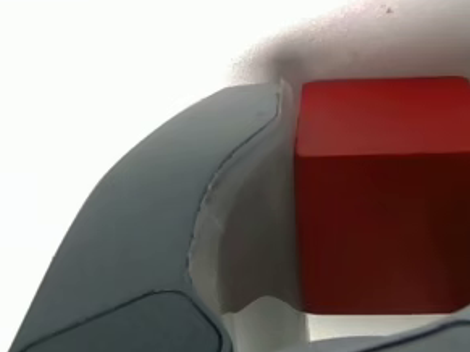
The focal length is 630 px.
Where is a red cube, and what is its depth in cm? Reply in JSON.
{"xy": [394, 154], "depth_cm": 11.3}
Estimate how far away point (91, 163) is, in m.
0.170
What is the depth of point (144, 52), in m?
0.155
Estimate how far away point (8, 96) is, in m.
0.163
